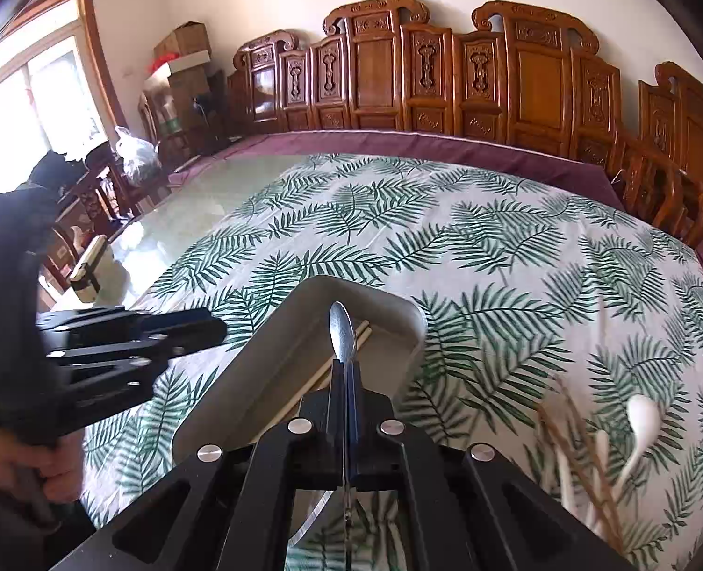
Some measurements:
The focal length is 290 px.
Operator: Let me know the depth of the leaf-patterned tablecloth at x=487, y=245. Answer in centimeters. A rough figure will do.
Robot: It's roughly 34cm from the lens.
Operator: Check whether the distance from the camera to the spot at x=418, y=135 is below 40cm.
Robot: no
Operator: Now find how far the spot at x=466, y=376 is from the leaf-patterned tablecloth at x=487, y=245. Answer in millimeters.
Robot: About 191mm apart.
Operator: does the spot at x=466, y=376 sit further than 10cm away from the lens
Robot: yes
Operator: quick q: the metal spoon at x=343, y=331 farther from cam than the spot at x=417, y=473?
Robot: yes
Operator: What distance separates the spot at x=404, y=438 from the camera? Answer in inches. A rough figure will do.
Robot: Its depth is about 3in.
